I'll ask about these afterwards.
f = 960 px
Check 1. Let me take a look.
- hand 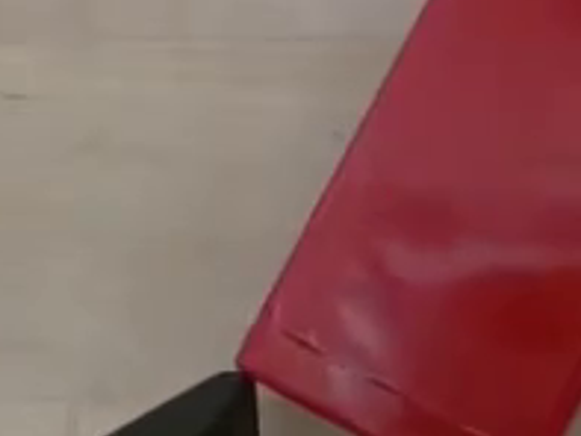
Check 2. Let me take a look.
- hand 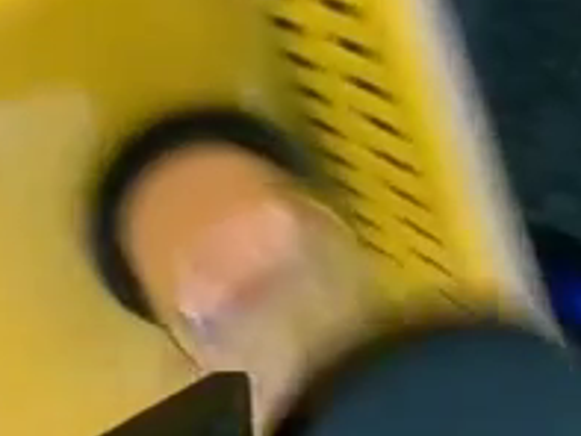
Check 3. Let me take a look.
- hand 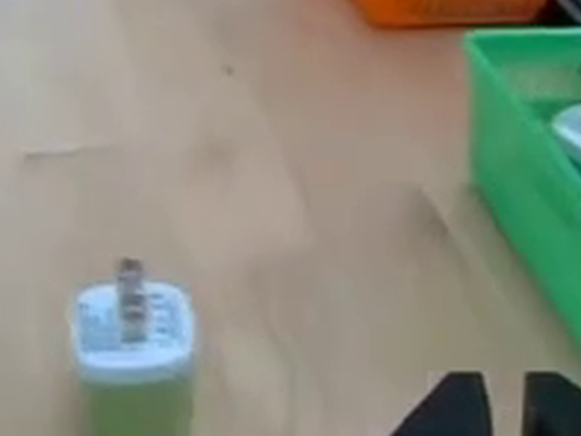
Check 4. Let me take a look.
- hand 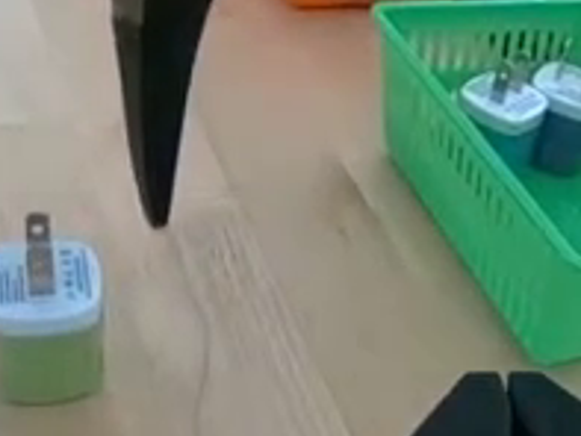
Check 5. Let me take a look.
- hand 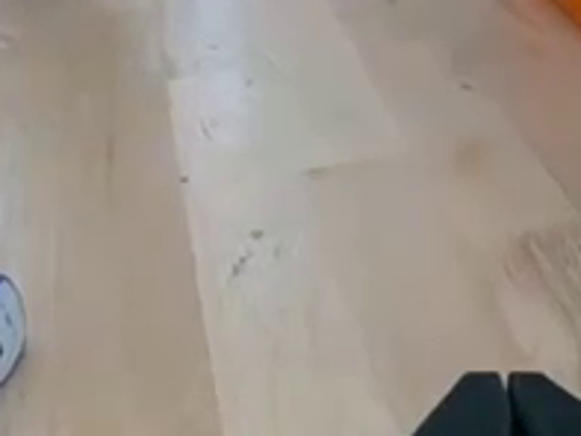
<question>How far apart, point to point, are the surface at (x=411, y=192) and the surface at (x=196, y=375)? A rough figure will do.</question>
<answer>~12 cm</answer>
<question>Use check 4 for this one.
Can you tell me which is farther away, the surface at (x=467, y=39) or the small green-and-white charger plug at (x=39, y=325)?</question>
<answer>the surface at (x=467, y=39)</answer>
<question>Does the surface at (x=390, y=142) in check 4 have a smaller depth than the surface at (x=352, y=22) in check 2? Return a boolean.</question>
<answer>false</answer>
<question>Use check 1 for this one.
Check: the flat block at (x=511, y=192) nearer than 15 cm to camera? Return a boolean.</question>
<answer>true</answer>
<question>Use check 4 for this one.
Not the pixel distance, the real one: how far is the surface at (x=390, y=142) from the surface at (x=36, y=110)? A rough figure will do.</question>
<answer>~14 cm</answer>
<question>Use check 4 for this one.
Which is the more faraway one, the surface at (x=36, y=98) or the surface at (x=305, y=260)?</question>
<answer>the surface at (x=36, y=98)</answer>
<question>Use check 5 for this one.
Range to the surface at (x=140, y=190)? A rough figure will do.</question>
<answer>~39 cm</answer>
